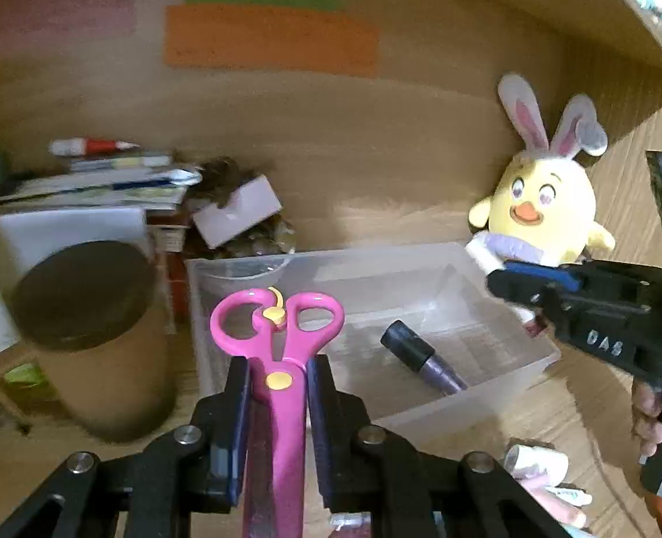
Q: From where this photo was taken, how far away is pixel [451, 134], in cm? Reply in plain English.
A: Pixel [451, 134] has a depth from the camera of 41.0 cm.
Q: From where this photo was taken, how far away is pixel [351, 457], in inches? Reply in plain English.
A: From where the picture was taken, pixel [351, 457] is about 3.0 in away.
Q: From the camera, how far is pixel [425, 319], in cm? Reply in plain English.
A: The camera is separated from pixel [425, 319] by 36.2 cm.
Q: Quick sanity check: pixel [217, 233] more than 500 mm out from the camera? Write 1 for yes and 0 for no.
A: 0
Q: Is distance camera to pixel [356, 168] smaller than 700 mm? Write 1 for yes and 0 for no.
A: 1
